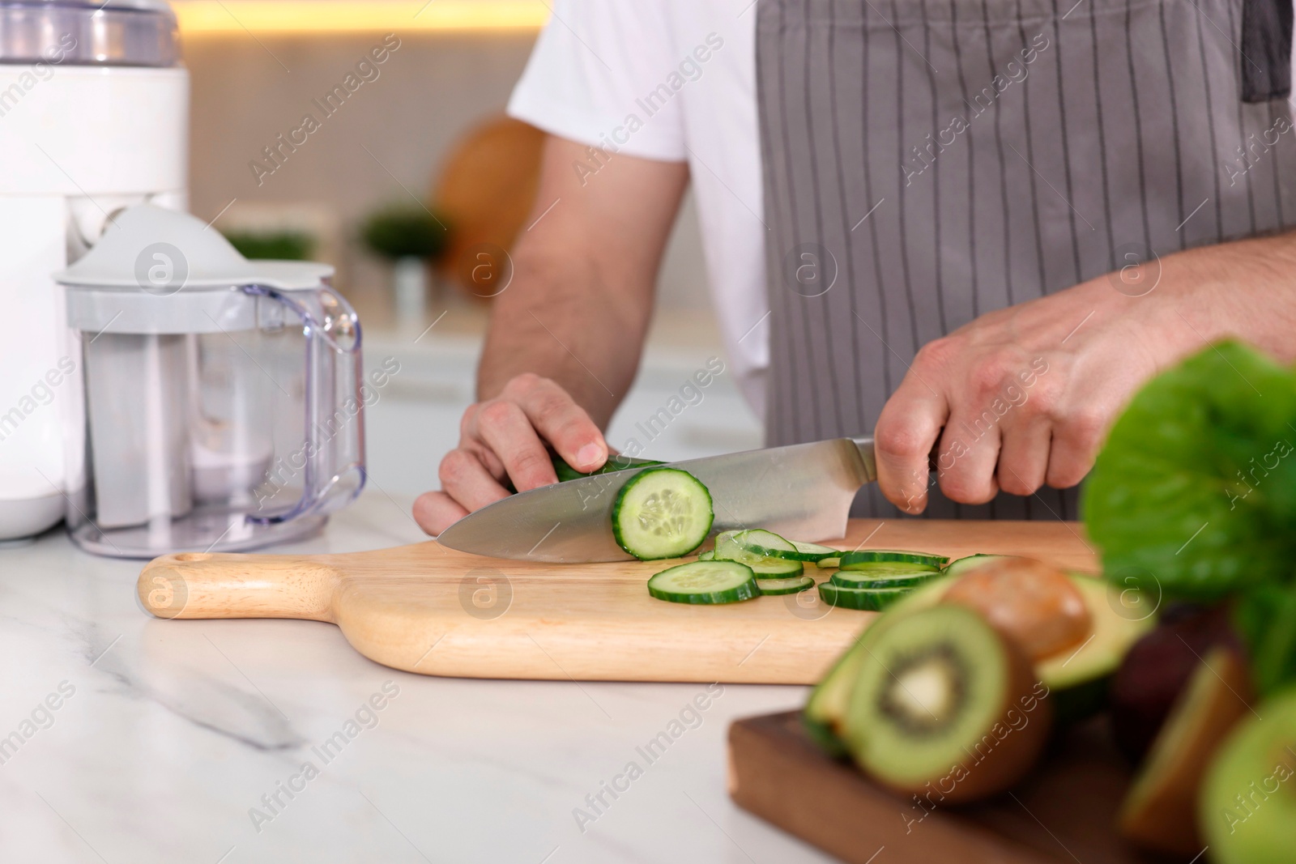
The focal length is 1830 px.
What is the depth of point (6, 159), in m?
0.803
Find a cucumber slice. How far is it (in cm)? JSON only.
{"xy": [891, 559], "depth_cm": 72.0}
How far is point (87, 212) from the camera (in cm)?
83.1
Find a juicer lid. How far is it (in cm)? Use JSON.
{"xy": [176, 258], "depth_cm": 78.9}
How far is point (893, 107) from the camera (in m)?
0.944
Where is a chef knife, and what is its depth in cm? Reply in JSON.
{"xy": [732, 485], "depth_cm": 79.5}
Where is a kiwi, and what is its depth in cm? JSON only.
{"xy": [946, 706], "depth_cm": 49.2}
